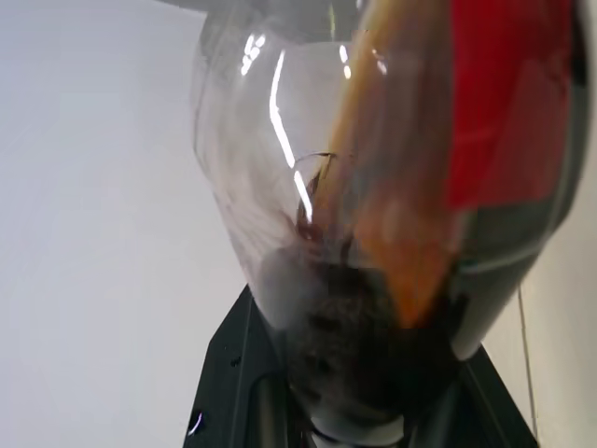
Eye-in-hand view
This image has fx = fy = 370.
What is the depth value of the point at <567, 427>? approximately 7.8 in
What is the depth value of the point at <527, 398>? approximately 9.0 in
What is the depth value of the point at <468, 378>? approximately 2.5 in
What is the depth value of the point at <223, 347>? approximately 2.6 in
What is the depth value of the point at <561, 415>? approximately 8.0 in
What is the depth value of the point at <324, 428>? approximately 2.6 in
